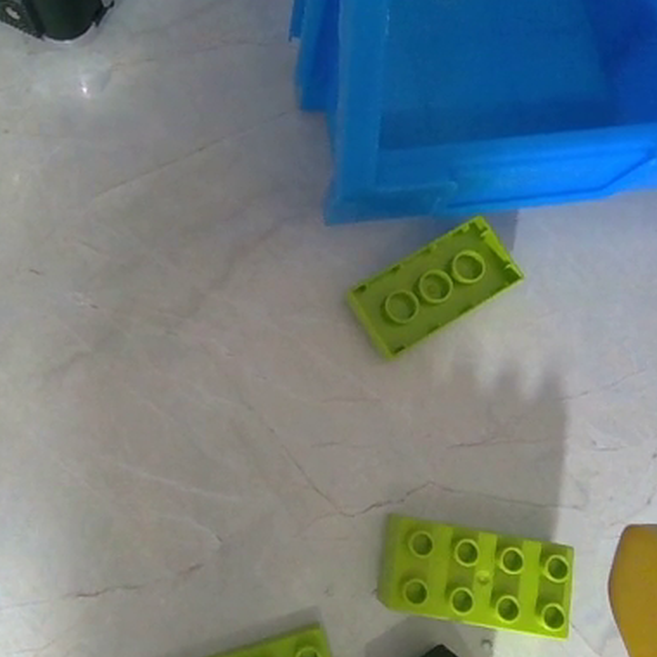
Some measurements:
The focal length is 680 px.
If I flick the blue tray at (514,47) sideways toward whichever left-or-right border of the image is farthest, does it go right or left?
left
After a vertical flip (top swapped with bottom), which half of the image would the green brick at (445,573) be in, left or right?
right
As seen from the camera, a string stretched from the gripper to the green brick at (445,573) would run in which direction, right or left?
right
